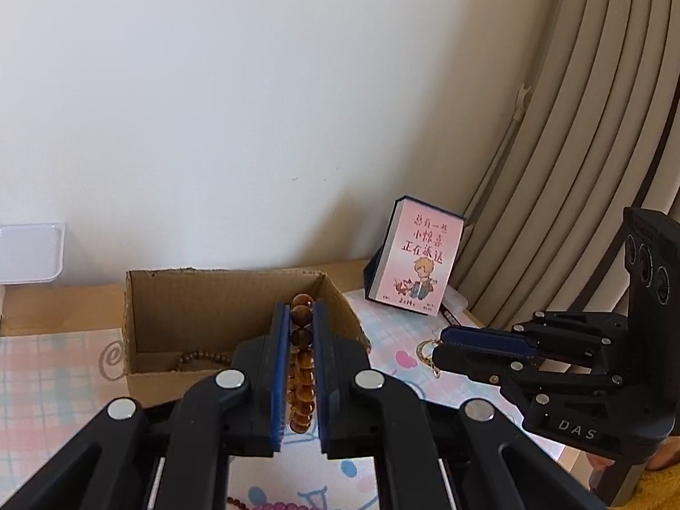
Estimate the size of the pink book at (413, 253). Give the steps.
True span ≈ 15.0 cm
Endpoints: (396, 306), (430, 205)
Span in the image = √((430 - 396)² + (306 - 205)²) = 107 px
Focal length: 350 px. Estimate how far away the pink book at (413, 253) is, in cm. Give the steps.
Distance from the camera = focal length × true span / span in the image = 350 × 15.0 / 107 = 49.1 cm
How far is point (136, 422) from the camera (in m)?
0.061
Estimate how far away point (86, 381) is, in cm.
25.6
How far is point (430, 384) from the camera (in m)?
0.379
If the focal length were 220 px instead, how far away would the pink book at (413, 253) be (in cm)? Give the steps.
Distance from the camera = focal length × true span / span in the image = 220 × 15.0 / 107 = 30.8 cm
